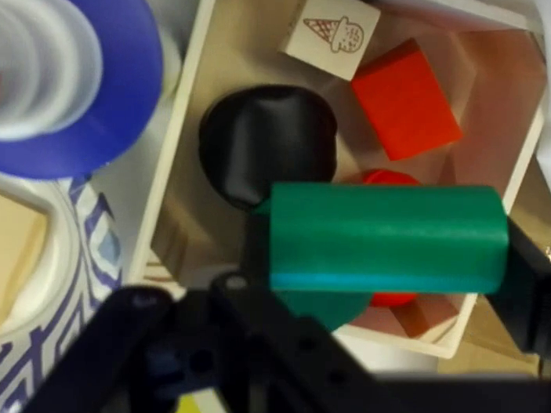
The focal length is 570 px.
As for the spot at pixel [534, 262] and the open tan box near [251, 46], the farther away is the open tan box near [251, 46].
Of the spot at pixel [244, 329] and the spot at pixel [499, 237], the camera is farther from the spot at pixel [499, 237].
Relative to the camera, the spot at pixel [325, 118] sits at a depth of twenty-three centimetres.
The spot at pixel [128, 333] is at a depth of ten centimetres.
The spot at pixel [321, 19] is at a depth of twenty-three centimetres.
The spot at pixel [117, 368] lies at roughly ten centimetres from the camera.
